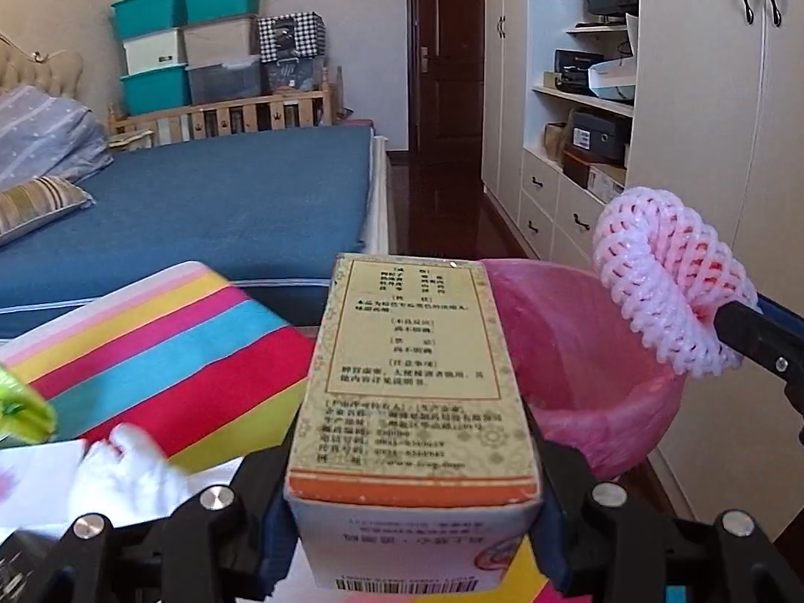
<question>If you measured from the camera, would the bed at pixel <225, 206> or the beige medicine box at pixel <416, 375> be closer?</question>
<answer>The beige medicine box</answer>
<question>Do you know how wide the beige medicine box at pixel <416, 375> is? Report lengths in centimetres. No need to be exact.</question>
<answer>5 centimetres</answer>
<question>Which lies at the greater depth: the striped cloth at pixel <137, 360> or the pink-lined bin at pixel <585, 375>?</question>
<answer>The pink-lined bin</answer>
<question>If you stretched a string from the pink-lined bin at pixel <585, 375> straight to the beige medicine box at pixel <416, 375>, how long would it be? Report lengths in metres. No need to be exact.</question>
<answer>0.37 metres</answer>
